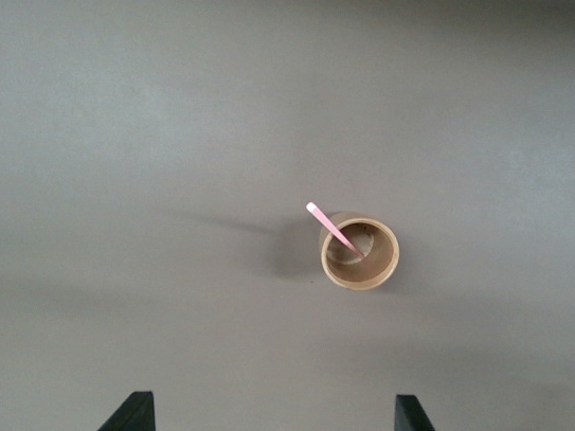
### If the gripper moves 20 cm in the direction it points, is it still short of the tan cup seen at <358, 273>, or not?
Yes

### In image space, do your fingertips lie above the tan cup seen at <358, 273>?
No

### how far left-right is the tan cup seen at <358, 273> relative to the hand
Right 7.9 cm

